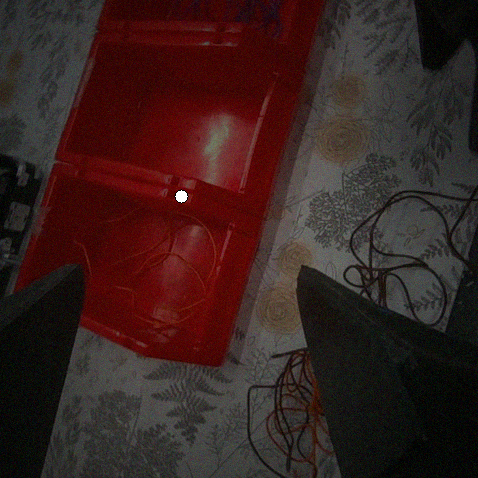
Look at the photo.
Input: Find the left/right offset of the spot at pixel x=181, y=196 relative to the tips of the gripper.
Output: 0.3 in to the left.
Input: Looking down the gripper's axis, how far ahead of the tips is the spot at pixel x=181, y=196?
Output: 5.1 in.
